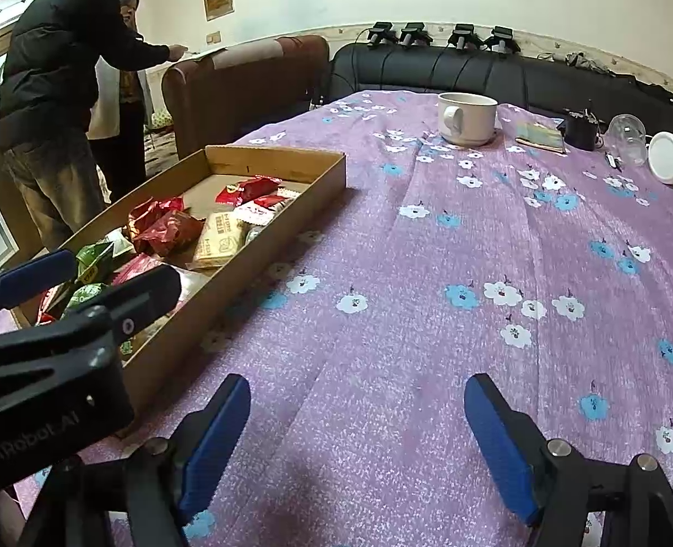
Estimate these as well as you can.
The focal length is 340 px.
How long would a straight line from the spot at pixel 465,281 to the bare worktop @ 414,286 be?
36mm.

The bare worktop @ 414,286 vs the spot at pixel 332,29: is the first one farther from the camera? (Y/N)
N.

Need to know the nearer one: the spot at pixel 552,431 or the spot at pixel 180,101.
The spot at pixel 552,431.

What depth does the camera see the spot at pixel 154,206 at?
276mm.

